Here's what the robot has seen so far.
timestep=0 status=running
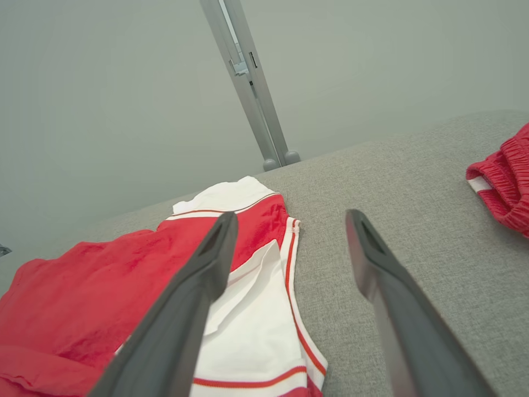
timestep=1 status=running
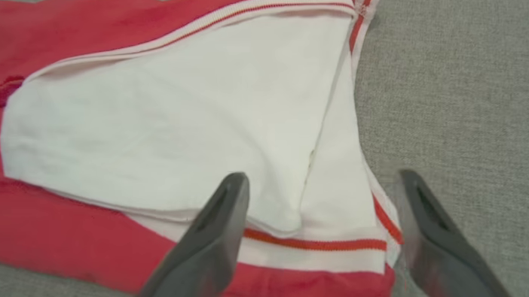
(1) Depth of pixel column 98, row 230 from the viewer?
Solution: 0.170 metres
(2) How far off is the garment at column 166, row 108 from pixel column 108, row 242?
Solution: 0.067 metres
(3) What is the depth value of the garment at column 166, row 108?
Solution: 0.188 metres
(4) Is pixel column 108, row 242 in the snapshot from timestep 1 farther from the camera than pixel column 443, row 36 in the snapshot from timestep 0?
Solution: no
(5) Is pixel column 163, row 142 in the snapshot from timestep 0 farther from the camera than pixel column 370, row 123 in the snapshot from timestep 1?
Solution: yes
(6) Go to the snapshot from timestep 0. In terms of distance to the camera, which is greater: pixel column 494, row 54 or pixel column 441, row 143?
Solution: pixel column 494, row 54
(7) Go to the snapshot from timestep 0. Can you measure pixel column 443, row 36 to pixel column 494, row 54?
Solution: 0.119 metres
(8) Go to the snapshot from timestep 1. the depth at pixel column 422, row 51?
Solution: 0.191 metres
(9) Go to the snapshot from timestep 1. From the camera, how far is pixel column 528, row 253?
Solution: 0.132 metres
